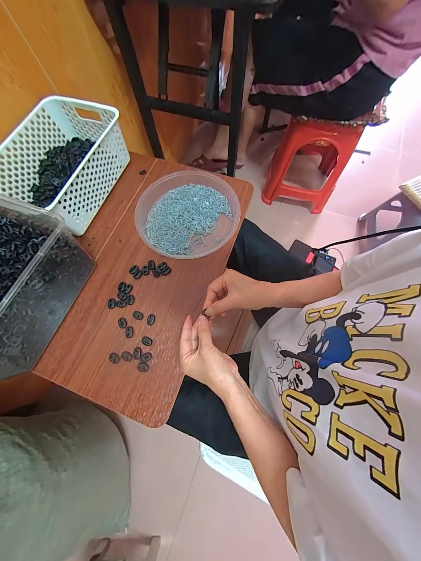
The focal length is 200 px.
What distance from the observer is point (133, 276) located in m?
0.44

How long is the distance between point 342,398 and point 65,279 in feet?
1.51

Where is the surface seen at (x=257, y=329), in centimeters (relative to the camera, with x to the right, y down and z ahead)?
(13.1, 13.9, 55.9)

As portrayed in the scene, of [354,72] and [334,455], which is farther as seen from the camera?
[354,72]

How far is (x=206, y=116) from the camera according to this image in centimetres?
65.5

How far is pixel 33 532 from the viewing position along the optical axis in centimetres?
38.2

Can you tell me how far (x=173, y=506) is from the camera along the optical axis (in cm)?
73.5

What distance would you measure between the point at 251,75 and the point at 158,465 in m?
1.55

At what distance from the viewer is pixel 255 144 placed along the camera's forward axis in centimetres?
132.0

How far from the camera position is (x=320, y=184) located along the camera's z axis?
121.9 centimetres

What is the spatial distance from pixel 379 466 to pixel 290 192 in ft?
3.67

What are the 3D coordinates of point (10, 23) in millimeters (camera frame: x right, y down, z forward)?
(-413, -530, 410)

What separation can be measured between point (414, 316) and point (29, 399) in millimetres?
1133

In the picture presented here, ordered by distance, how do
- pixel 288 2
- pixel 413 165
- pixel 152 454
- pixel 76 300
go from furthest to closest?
pixel 413 165
pixel 152 454
pixel 288 2
pixel 76 300

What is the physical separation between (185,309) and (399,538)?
1.163 ft

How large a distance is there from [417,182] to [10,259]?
4.193 feet

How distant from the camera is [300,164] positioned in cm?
119.8

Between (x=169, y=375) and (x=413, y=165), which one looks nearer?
(x=169, y=375)

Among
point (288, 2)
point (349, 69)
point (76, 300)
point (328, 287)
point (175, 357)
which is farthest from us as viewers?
point (349, 69)

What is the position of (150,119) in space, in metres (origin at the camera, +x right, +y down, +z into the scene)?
(-0.243, -0.658, 0.811)

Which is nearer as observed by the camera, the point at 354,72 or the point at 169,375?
the point at 169,375

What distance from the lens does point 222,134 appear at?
1.03m

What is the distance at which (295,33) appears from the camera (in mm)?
624
